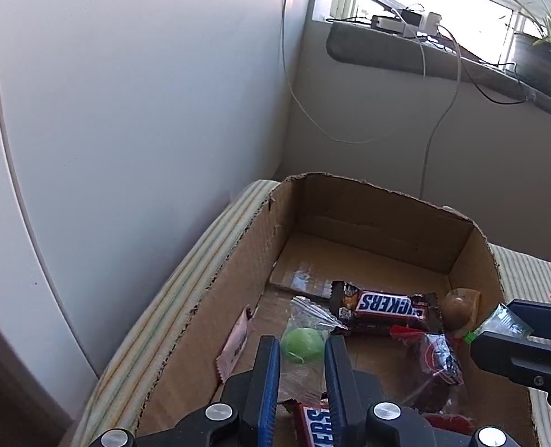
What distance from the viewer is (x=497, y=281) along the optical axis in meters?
0.202

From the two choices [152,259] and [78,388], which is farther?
[152,259]

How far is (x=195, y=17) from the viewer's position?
0.221 m

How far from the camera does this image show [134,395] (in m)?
0.170

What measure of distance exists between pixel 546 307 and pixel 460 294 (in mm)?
104

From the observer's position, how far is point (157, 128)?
0.224 meters

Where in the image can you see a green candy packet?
(302, 342)

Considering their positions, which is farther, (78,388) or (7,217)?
(78,388)

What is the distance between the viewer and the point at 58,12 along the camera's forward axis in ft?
0.339

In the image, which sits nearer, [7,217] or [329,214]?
[7,217]

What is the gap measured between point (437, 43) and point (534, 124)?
0.262m

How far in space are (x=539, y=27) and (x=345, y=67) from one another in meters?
0.460

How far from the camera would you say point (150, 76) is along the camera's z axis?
0.638ft

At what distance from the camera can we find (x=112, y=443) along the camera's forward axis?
61 mm

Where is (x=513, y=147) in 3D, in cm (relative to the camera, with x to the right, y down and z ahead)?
(48.9, -17.3, 58.1)

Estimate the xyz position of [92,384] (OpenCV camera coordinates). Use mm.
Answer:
(-120, 99, 181)

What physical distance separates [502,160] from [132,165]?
0.695 m

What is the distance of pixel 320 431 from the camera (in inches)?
5.62
